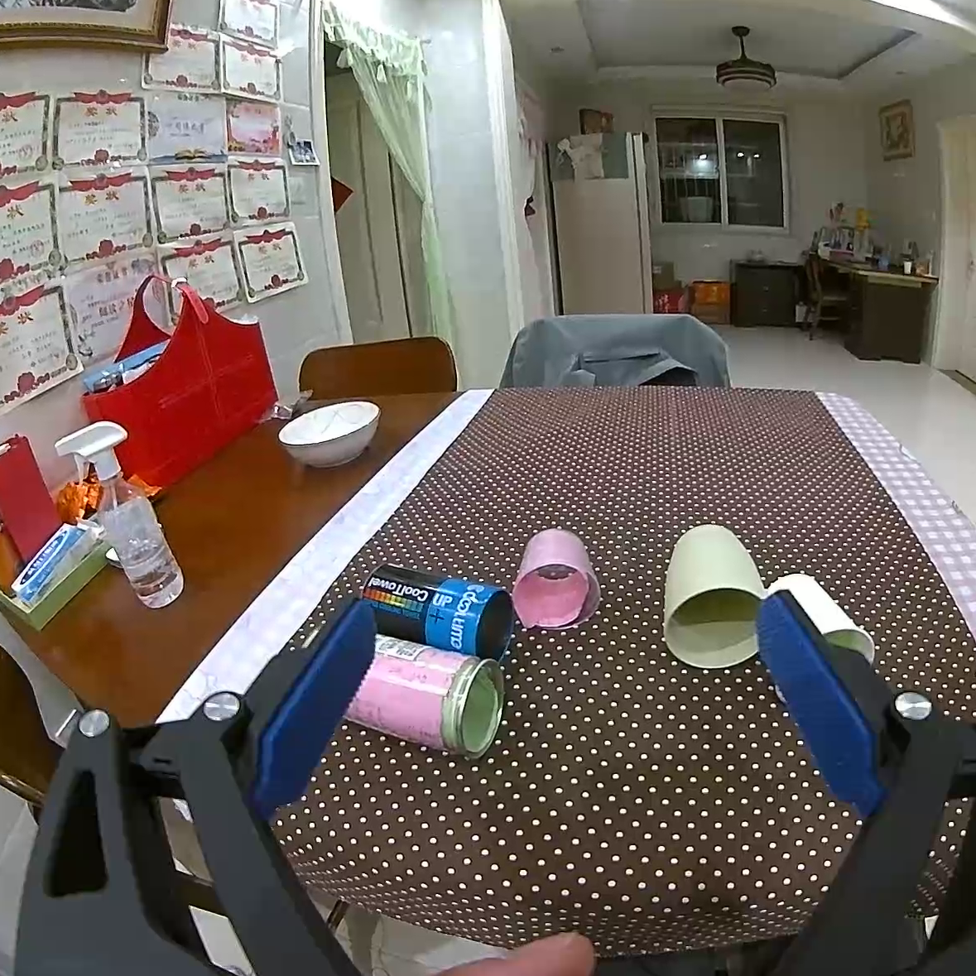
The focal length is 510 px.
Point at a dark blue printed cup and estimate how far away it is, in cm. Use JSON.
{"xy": [440, 607], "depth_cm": 35.0}
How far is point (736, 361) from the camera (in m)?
3.559
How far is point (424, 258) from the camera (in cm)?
230.3
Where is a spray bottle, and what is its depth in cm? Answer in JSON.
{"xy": [134, 528], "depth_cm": 40.8}
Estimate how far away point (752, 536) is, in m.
0.496
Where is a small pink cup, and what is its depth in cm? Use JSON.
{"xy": [556, 590], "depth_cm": 40.9}
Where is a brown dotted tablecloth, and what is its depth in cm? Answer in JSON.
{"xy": [643, 776], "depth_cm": 27.5}
